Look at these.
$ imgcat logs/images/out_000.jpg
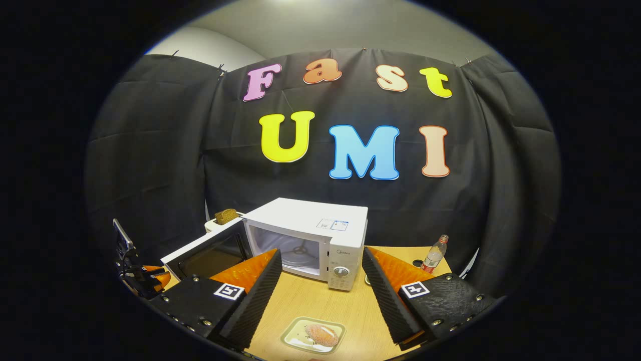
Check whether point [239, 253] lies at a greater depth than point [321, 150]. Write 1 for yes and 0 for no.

0

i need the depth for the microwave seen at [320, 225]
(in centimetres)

44.1 cm

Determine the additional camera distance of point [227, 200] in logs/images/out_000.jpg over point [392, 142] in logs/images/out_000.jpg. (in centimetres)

23.6 cm

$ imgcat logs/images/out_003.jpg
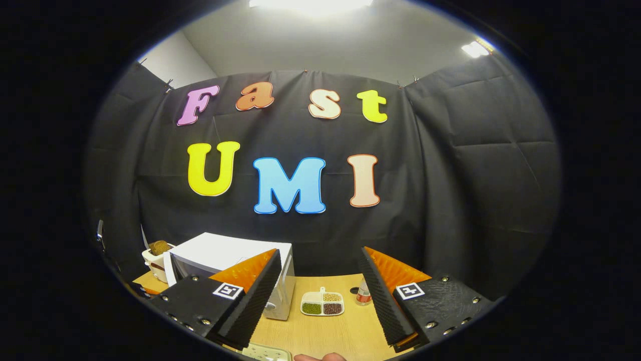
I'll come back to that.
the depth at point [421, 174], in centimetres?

76.5 cm

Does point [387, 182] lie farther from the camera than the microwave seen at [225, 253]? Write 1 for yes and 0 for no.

1

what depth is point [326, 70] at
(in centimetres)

84.7 cm

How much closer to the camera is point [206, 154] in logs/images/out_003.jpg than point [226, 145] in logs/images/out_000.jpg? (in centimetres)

23.9 cm

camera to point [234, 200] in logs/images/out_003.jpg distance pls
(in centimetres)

66.9 cm

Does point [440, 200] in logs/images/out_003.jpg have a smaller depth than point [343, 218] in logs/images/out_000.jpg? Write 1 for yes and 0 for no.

0

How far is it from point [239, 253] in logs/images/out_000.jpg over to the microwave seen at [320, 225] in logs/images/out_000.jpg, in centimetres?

31.7 cm

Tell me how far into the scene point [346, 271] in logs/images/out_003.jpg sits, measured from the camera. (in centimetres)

74.0 cm

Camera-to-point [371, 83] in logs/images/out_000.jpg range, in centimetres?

66.0 cm

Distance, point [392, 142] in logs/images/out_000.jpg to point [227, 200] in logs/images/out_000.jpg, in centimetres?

105.7 cm

